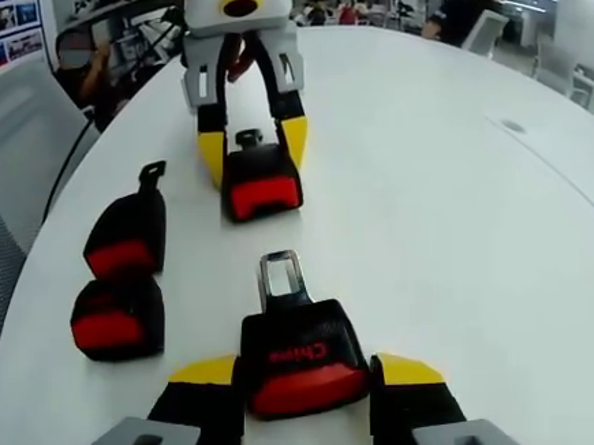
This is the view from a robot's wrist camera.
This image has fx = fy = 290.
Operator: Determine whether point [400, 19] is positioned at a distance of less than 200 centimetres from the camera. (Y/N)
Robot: N
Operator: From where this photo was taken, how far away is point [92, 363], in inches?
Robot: About 4.8 inches
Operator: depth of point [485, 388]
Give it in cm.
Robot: About 10.2 centimetres
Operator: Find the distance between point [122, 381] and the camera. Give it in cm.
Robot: About 11.7 centimetres
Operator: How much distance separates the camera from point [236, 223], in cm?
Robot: About 20.5 centimetres
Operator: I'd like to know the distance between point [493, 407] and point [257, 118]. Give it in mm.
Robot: About 373 millimetres
